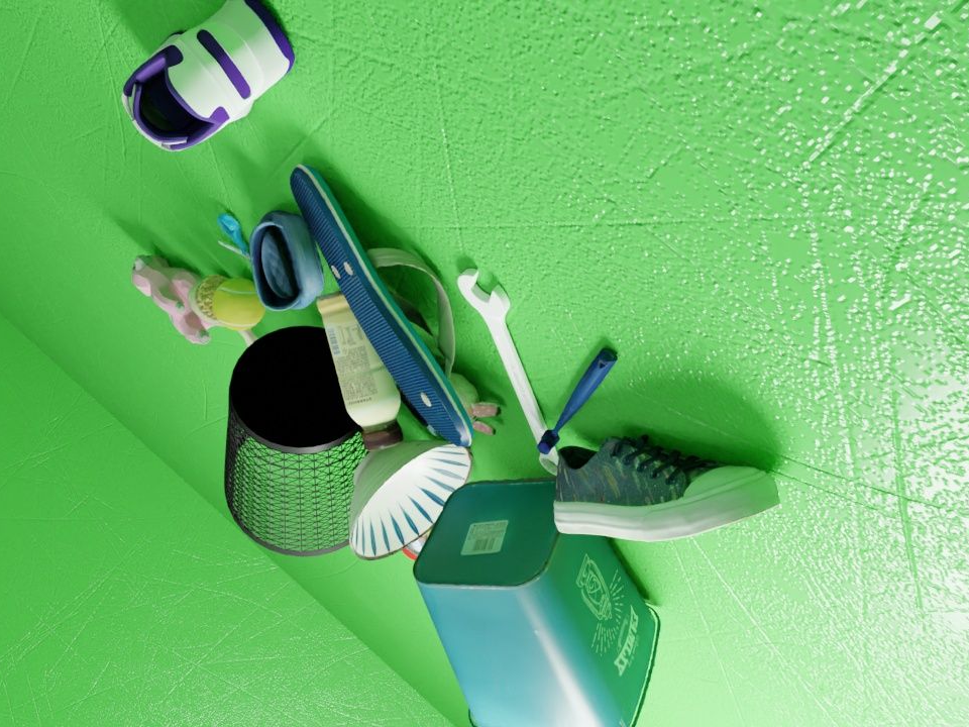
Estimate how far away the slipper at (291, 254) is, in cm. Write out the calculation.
Opposite edges: (284, 211), (284, 311)
True size across the line of sight ≈ 9.8 cm
Size in the image = 311 − 211 = 100 px
Focal length ≈ 930 px
Depth = focal length × true size ÷ size in the image = 930 × 9.8 ÷ 100 = 91.1 cm
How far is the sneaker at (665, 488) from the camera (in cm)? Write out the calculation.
Opposite edges: (555, 484), (779, 500)
True size across the line of sight ≈ 18.3 cm
Size in the image = √((779 − 555)² + (500 − 484)²) = 225 px
Depth = focal length × true size ÷ size in the image = 930 × 18.3 ÷ 225 = 75.6 cm
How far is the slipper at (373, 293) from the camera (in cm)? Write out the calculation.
Opposite edges: (291, 172), (465, 447)
True size across the line of sight ≈ 29.9 cm
Size in the image = √((465 − 291)² + (447 − 172)²) = 325 px
Depth = focal length × true size ÷ size in the image = 930 × 29.9 ÷ 325 = 85.6 cm
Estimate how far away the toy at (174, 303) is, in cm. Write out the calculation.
Opposite edges: (134, 260), (210, 339)
True size across the line of sight ≈ 15.7 cm
Size in the image = √((210 − 134)² + (339 − 260)²) = 110 px
Depth = focal length × true size ÷ size in the image = 930 × 15.7 ÷ 110 = 132.7 cm
